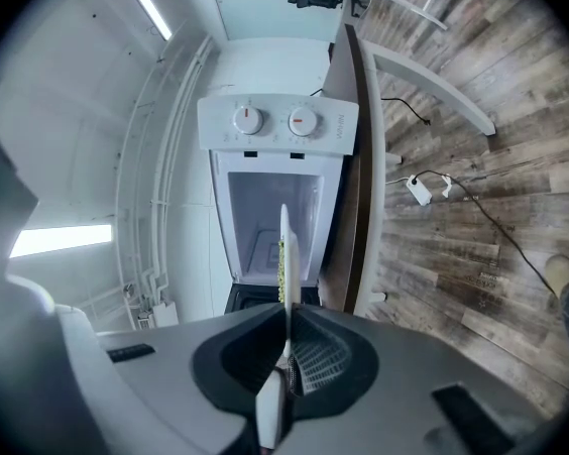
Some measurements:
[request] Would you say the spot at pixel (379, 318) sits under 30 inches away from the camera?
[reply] nope
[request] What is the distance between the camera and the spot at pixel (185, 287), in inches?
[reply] About 96.6 inches.
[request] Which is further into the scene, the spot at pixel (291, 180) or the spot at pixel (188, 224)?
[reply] It's the spot at pixel (188, 224).
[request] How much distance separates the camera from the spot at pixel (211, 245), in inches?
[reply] I'd say 95.6 inches.
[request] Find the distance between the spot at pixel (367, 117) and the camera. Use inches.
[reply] I'd say 8.2 inches.
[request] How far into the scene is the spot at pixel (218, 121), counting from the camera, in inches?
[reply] It's 7.4 inches away.
